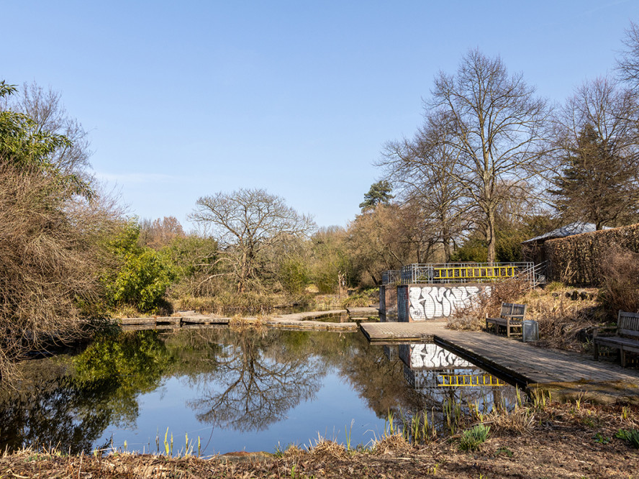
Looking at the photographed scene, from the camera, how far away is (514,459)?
437 cm

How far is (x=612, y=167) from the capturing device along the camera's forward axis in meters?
18.1

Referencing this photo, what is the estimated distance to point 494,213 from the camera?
82.8 feet

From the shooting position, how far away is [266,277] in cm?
2983

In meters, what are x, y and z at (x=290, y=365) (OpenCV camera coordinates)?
(-0.82, 3.52, 13.27)

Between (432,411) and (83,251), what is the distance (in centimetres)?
848

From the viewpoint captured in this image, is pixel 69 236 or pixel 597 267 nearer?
pixel 69 236

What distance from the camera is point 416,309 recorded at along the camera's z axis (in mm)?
20289

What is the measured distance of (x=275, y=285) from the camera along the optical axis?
96.7ft

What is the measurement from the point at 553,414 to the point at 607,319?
335 inches

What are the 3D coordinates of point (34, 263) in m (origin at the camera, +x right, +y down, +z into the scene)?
(-5.36, 0.45, 8.78)

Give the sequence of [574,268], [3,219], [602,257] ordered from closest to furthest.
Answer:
[3,219] → [602,257] → [574,268]

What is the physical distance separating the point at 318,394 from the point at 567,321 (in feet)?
24.7

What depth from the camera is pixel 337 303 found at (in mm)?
33092

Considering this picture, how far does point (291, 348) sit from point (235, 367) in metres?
3.31

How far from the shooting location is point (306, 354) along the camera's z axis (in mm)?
14931

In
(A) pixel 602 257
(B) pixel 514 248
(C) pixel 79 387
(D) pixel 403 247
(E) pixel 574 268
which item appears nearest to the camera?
(C) pixel 79 387

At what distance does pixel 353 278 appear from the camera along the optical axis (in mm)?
41497

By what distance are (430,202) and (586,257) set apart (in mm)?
8699

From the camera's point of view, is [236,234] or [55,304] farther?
[236,234]

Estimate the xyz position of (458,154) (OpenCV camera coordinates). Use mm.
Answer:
(7386, -4516, 25733)

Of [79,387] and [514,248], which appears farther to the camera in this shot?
[514,248]

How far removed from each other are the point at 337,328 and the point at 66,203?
12556 mm
